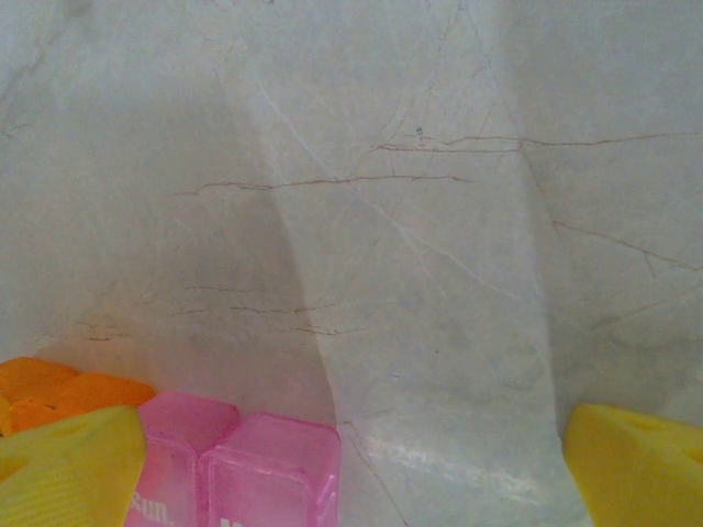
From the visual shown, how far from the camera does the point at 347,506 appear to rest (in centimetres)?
11.3

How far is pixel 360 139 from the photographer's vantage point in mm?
96

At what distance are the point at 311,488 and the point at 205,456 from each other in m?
0.025

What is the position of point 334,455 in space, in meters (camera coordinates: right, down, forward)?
(-0.003, 0.045, 0.101)

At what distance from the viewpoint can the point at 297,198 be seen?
0.103m

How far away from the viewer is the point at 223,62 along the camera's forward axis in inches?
4.05

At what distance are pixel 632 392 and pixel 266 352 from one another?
8.3cm

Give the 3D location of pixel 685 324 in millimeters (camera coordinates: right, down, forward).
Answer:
(66, 12, 83)

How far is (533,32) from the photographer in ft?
0.271

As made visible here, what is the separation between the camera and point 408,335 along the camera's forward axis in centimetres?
10.0

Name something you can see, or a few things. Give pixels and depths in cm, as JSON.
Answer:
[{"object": "orange box", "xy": [66, 395], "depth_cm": 11.3}]

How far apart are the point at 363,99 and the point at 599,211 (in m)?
0.054

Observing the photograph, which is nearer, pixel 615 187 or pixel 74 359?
pixel 615 187

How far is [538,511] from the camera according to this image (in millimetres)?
98

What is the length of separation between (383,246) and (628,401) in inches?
2.37

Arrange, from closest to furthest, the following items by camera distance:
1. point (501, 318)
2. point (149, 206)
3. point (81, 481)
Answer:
point (81, 481)
point (501, 318)
point (149, 206)

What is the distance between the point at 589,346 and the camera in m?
0.089

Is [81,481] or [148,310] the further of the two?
[148,310]
